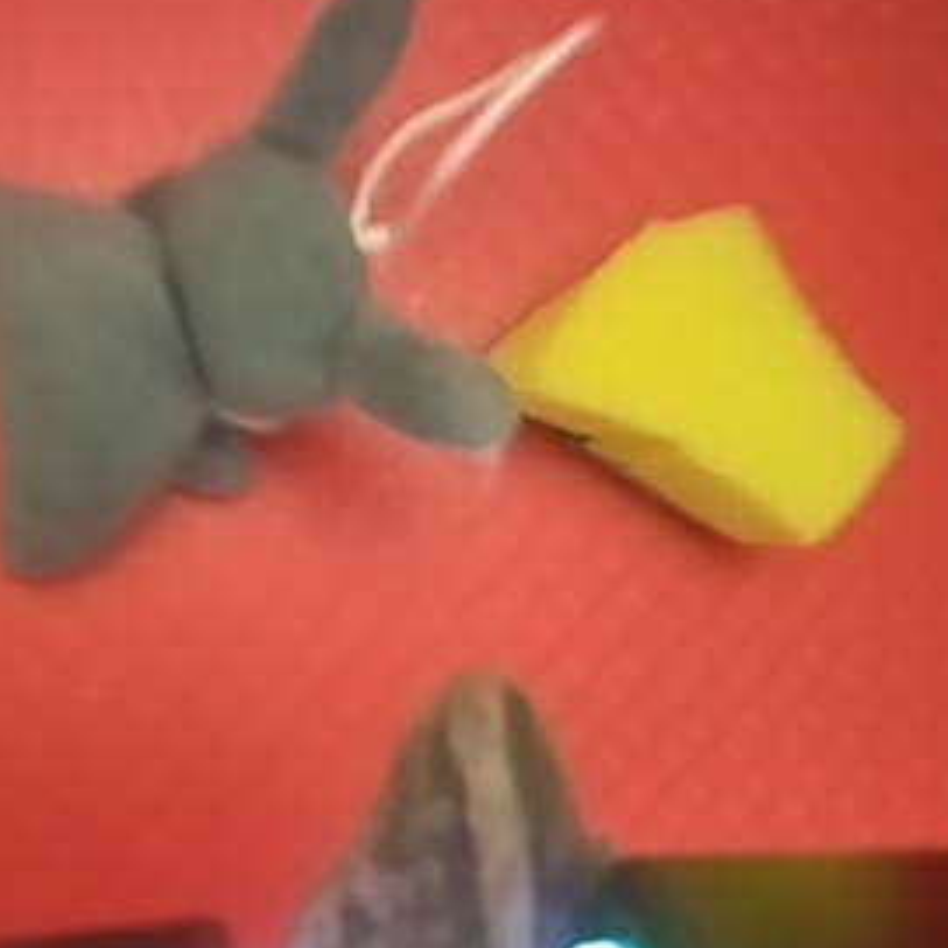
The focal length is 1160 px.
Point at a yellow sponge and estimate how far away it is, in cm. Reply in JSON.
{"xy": [680, 362], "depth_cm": 17.5}
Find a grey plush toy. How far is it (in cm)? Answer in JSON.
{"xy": [197, 313], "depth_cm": 15.0}
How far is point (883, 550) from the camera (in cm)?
21.2
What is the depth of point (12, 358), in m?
0.152
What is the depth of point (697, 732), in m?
0.207
